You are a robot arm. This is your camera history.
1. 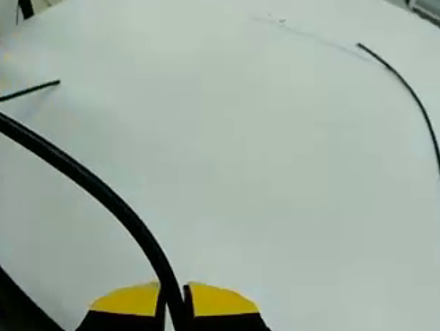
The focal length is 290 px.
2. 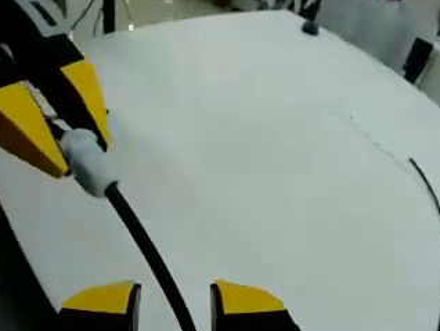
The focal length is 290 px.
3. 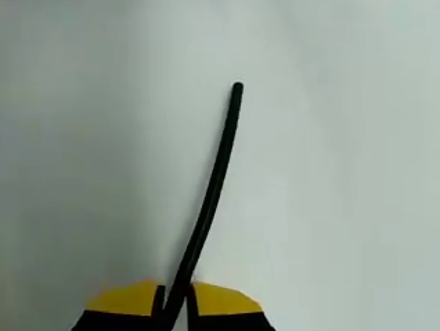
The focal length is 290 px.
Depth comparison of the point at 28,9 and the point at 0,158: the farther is the point at 28,9.
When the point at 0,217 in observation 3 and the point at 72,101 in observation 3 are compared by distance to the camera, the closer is the point at 0,217 in observation 3.
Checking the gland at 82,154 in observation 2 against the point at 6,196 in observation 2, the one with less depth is the gland at 82,154 in observation 2.
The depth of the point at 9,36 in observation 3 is 15.8 cm.
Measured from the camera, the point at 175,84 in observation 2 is 50.4 cm away.
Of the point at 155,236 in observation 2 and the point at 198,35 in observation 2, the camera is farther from the point at 198,35 in observation 2.
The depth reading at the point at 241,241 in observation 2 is 31.8 cm.
